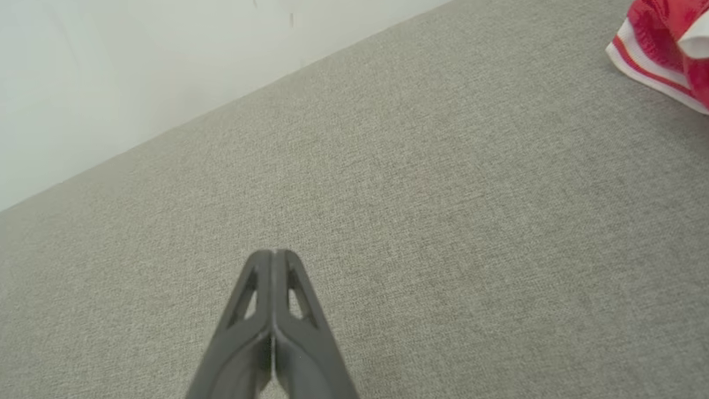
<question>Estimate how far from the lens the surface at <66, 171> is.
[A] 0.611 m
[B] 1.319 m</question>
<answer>A</answer>
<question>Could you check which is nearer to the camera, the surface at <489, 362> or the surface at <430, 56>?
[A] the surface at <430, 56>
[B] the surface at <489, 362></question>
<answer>B</answer>
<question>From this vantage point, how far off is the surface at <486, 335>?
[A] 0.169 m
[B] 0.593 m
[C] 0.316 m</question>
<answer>A</answer>
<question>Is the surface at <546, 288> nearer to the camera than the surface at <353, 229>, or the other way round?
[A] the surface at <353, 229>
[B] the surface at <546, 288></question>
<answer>B</answer>
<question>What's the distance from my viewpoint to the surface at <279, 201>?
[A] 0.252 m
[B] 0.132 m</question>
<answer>A</answer>
